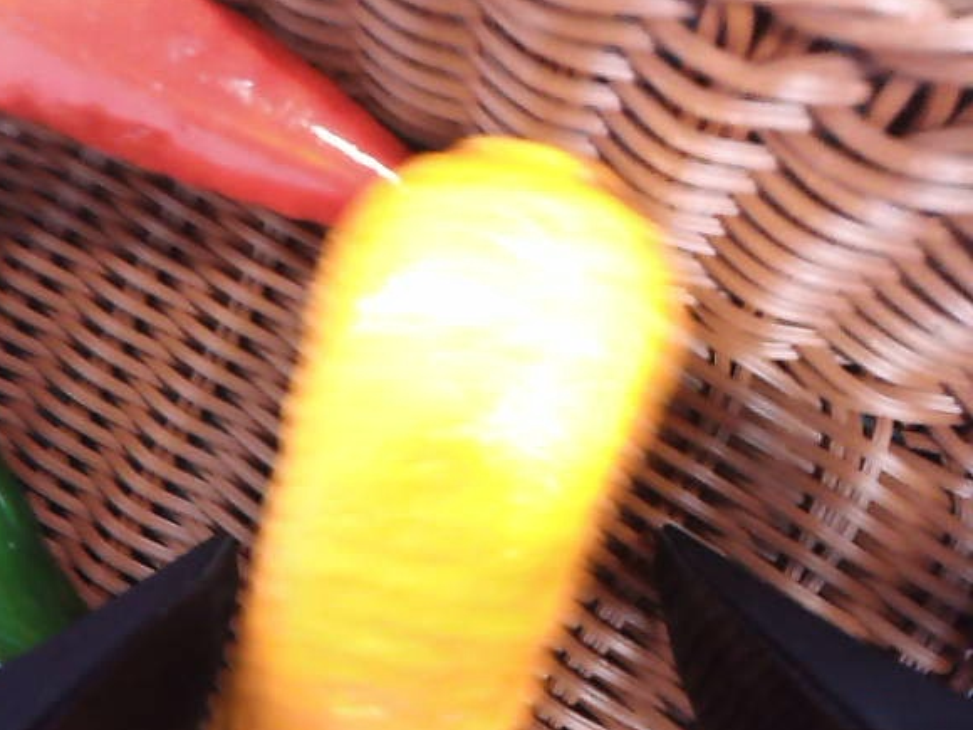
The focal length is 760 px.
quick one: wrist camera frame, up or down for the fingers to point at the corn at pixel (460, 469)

up

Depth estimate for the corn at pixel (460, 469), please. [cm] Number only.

9.0

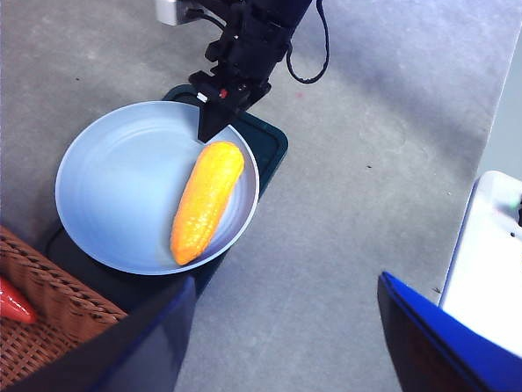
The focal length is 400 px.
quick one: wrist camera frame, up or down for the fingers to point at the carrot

down

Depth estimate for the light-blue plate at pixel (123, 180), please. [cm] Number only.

44.1

